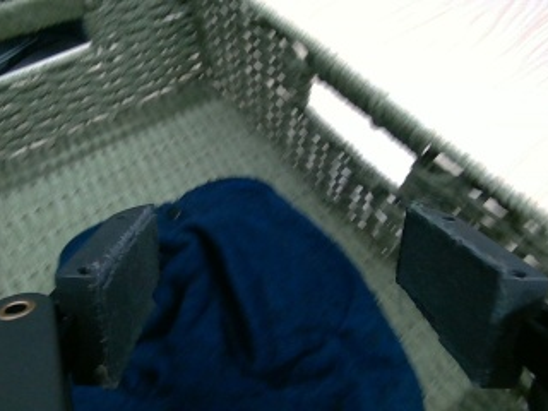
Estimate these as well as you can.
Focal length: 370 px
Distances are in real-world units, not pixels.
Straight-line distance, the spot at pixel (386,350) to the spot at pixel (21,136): 30.8 cm.
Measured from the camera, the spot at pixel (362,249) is 26.6 cm away.
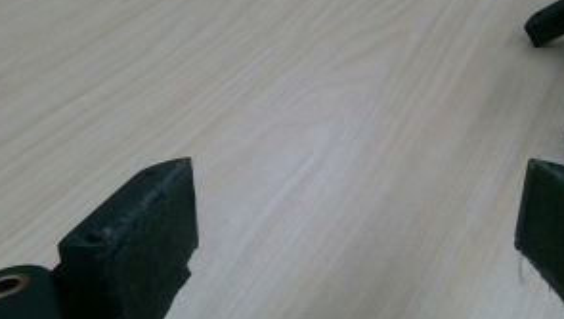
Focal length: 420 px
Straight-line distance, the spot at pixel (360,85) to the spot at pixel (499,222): 11.7 cm.
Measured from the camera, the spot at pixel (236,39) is 28.8 cm away.
